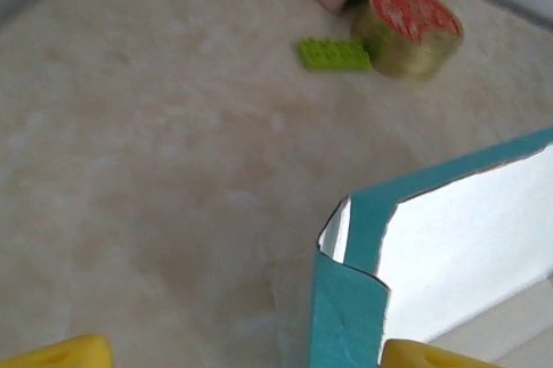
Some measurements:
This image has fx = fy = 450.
Is the paper box seen at [452, 230] on the left-hand side of the gripper?
[a] No
[b] Yes
a
The paper box seen at [452, 230] is the target. Which way does the green brick seen at [320, 54] have to move in the image to reach it, right or left?
[a] right
[b] left
a
The round tin seen at [408, 33] is fixed in place; which horizontal direction should the green brick seen at [320, 54] be shifted to reach it?
[a] right
[b] left
a
To get the paper box seen at [452, 230] onto the round tin seen at [408, 33], is the required image direction down or up?
[a] up
[b] down
a
Up or down: where is the paper box seen at [452, 230] in the image relative to the green brick seen at [320, 54]?
[a] down
[b] up
a
Would getting the paper box seen at [452, 230] to the green brick seen at [320, 54] involve moving it closer to the camera or farther from the camera?
[a] farther
[b] closer
a
Would getting the paper box seen at [452, 230] to the round tin seen at [408, 33] involve moving it closer to the camera or farther from the camera?
[a] farther
[b] closer
a
